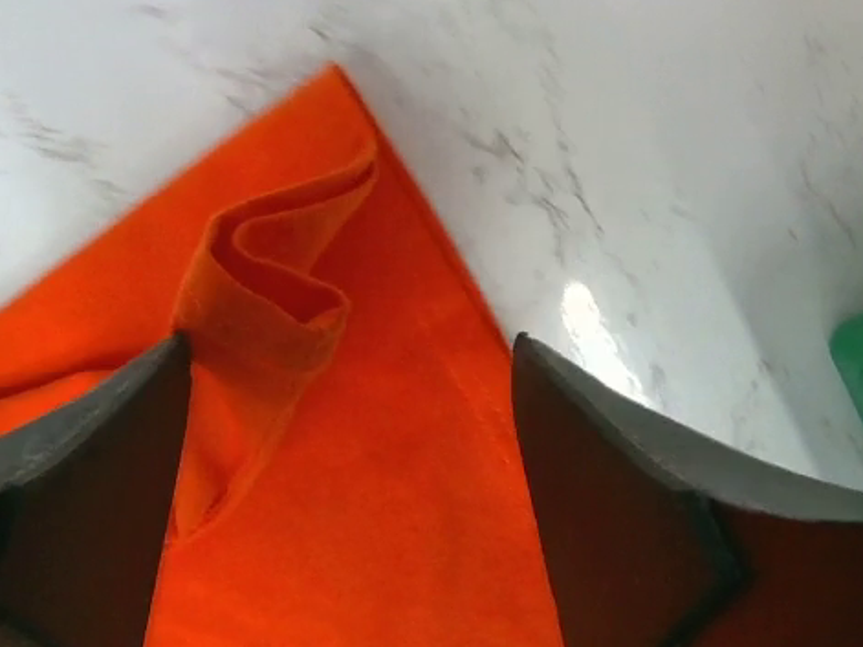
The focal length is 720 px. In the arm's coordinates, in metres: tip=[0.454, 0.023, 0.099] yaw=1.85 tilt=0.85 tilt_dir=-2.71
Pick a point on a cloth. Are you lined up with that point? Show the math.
Cloth: at (352, 552)
Spot straight below the gripper: (395, 315)
Offset right in the picture ≈ -0.015 m
Offset up in the picture ≈ -0.079 m
Picture right, in the arm's axes = (cos(yaw), sin(yaw)) = (cos(1.85), sin(1.85)) = (-0.276, 0.961)
Picture up, in the arm's axes = (-sin(yaw), cos(yaw)) = (-0.961, -0.276)
Move = offset right × picture right + offset up × picture up = -0.015 × (-0.276, 0.961) + (-0.079) × (-0.961, -0.276) = (0.080, 0.007) m
Goal = tip + move = (0.454, 0.023) + (0.080, 0.007) = (0.534, 0.030) m
Distance to move = √(0.080² + 0.007²) = 0.080 m
Lined up (within 0.02 m)? 0.080 ≥ 0.02, so no
